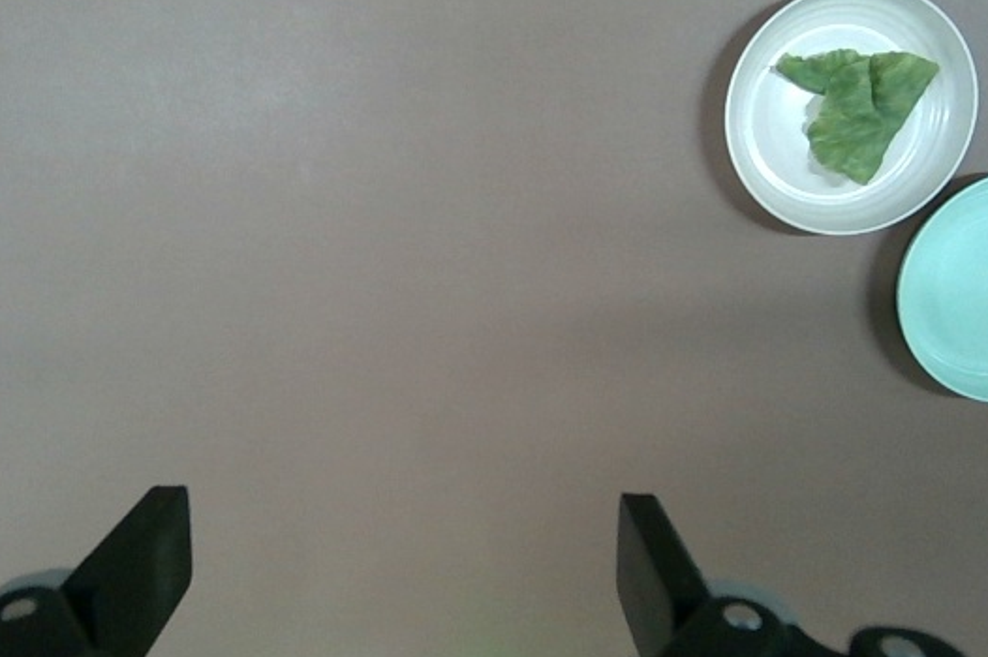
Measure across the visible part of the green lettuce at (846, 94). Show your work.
True size ≈ 10.8 cm
Edges: (784, 57), (900, 127)
Size in pixels = √((900 - 784)² + (127 - 57)²) = 135 px
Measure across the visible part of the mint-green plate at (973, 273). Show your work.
True size ≈ 17.9 cm
Edges: (971, 186), (971, 397)
Size in pixels = 397 - 186 = 211 px
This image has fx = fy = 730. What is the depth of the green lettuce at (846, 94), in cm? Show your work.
Distance from the camera = focal length · true size / size in pixels = 730 · 10.8 / 135 = 58.4 cm
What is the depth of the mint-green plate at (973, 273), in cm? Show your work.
Distance from the camera = focal length · true size / size in pixels = 730 · 17.9 / 211 = 61.9 cm
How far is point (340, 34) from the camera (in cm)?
59.3
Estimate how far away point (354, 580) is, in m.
0.67
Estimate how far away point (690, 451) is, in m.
0.65
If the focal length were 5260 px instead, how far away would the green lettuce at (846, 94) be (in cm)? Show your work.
Distance from the camera = focal length · true size / size in pixels = 5260 · 10.8 / 135 = 420.8 cm
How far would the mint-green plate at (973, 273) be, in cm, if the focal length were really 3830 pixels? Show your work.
Distance from the camera = focal length · true size / size in pixels = 3830 · 17.9 / 211 = 324.9 cm
